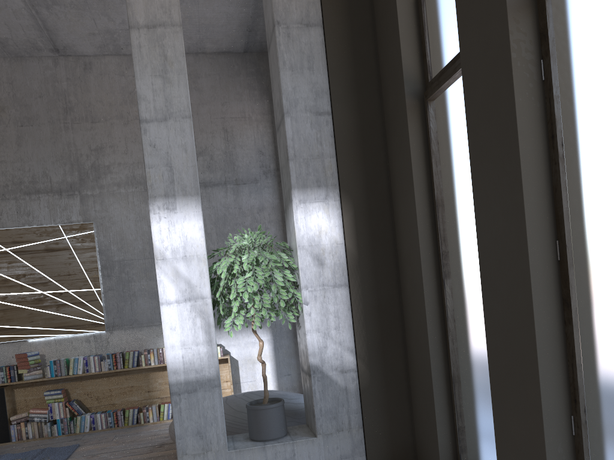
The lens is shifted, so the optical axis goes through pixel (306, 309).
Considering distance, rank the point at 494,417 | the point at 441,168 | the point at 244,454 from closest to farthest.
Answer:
the point at 494,417 → the point at 441,168 → the point at 244,454

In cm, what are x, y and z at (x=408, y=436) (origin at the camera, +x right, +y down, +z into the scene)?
(87, 111, 455)

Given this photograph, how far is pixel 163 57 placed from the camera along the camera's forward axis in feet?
13.6

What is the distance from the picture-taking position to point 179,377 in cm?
420

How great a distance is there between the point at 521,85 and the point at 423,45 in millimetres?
1580

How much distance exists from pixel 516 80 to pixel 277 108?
7.86 ft

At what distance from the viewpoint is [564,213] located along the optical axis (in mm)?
2628

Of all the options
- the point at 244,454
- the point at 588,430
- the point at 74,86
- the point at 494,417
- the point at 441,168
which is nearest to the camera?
the point at 588,430

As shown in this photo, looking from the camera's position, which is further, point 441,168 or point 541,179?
point 441,168

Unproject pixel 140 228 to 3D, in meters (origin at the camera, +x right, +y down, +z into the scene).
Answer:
(-2.34, -1.13, 7.39)

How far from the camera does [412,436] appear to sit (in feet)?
14.9

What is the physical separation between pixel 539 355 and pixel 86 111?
22.6 feet

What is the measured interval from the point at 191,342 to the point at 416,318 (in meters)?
1.81

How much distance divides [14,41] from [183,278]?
485 cm

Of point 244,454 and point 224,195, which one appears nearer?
point 244,454

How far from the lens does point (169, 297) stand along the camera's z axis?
4.18 meters

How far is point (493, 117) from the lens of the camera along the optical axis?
9.34ft

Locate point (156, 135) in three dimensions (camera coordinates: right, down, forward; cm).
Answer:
(-118, -137, 414)

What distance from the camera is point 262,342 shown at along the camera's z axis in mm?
4654

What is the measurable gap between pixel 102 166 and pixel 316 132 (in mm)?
4153

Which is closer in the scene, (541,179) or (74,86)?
(541,179)

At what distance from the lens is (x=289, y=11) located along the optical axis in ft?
14.1

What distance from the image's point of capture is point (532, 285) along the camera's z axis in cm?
267
